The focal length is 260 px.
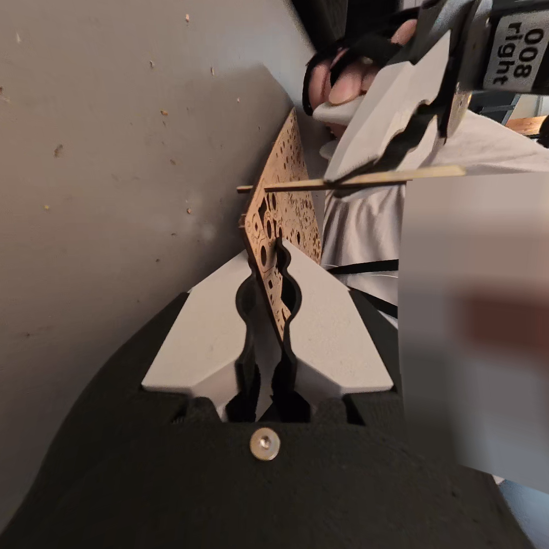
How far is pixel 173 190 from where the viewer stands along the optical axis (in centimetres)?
12.4

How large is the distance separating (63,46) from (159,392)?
11.2 centimetres

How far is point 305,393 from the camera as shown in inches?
2.89

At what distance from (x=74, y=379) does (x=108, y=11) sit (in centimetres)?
13.6

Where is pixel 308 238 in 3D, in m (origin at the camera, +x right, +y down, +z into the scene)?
(0.031, -0.033, 0.228)

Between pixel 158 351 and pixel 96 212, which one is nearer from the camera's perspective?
pixel 158 351

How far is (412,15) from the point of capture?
0.496 feet

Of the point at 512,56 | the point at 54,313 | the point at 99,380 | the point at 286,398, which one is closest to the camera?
the point at 99,380

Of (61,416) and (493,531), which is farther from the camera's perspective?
(61,416)

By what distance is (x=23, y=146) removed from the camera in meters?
0.07

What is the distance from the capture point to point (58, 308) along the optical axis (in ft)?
0.29

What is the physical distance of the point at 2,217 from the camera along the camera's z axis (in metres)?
0.07

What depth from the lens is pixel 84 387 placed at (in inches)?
3.92

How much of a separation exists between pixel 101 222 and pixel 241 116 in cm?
11.5

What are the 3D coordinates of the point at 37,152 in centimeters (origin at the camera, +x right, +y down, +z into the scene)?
(-7.4, -3.8, 7.8)

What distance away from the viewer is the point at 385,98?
0.375ft

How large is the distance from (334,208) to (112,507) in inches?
15.48

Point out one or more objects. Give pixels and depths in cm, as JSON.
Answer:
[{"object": "grey table", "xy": [100, 126], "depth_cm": 9.2}, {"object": "thin wooden stick", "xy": [297, 186], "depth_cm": 12.5}, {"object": "laser-cut wooden sheet", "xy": [287, 159], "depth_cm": 17.3}]
